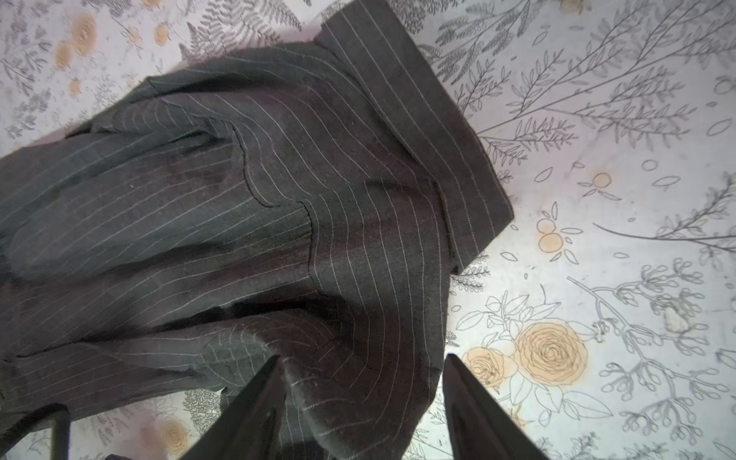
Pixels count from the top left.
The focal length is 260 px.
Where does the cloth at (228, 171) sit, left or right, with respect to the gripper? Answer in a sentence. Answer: From the hand's current position, the cloth at (228, 171) is to the left.
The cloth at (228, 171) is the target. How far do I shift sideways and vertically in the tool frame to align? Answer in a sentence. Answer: The sideways and vertical offset from the gripper's axis to the cloth at (228, 171) is 9.5 cm to the left and 3.6 cm up.
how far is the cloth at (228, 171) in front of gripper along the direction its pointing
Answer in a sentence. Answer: Along the gripper's pointing direction, the cloth at (228, 171) lies ahead of the fingertips by 12.1 cm.
